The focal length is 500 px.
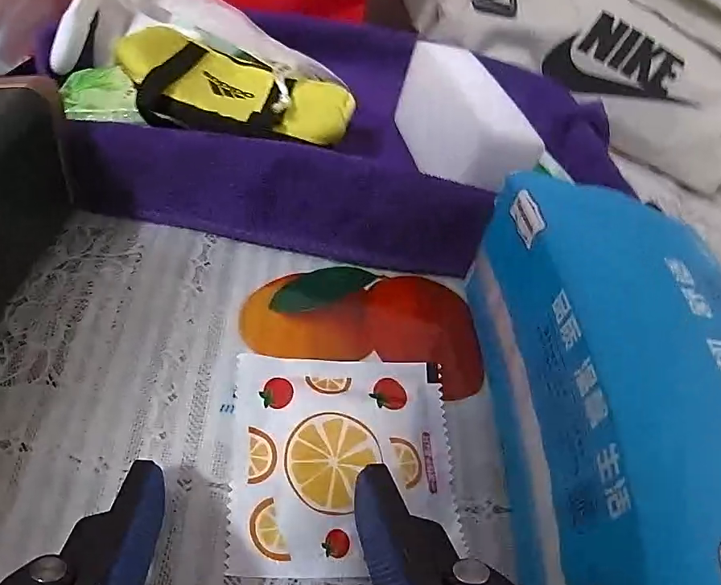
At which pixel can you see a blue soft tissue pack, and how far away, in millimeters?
(653, 416), 88 millimeters

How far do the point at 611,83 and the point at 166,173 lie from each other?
32.4cm

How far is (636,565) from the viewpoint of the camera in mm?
70

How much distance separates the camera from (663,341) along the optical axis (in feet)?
0.337

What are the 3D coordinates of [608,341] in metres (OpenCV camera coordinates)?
(0.057, 0.009, 0.102)

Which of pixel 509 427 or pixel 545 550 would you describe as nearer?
pixel 545 550

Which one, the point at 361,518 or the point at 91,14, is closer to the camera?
the point at 361,518

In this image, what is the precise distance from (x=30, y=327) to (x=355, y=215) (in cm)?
11.9

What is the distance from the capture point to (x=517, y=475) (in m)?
0.126

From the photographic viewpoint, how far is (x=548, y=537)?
0.101 meters

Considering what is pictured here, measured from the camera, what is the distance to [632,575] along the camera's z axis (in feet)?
0.228

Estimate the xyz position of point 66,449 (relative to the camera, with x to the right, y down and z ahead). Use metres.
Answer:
(-0.079, 0.042, 0.111)

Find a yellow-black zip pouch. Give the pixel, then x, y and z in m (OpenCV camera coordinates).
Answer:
(234, 87), at (-0.054, -0.098, 0.212)

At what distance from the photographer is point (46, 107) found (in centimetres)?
13.6

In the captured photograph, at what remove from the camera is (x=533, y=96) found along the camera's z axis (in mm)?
315

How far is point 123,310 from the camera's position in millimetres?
149

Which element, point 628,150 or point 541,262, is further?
point 628,150

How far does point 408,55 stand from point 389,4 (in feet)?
0.405
